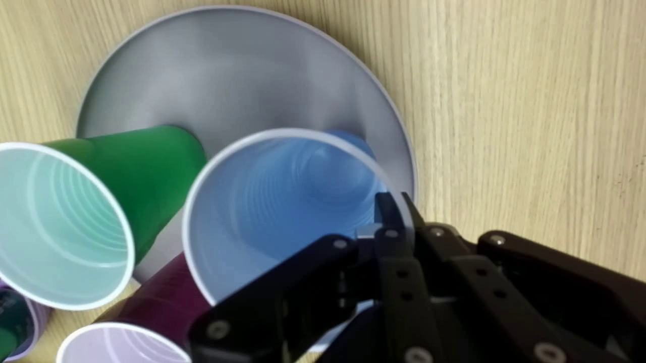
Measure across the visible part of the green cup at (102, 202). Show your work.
Actual span ≈ 9.0 cm
Edges: (102, 136), (102, 304)
Span in the image = 304 − 136 = 168 px
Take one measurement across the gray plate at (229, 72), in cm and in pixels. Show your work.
Actual span ≈ 20.7 cm
Edges: (105, 61), (397, 113)
Span in the image = √((397 − 105)² + (113 − 61)²) = 297 px
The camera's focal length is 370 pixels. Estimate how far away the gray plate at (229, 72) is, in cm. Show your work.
Depth = focal length × actual span / span in the image = 370 × 20.7 / 297 = 25.8 cm
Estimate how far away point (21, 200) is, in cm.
20.7
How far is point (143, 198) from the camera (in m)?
0.191
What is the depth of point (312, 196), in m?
0.262
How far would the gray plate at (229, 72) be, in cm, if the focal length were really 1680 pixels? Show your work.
Depth = focal length × actual span / span in the image = 1680 × 20.7 / 297 = 117.1 cm
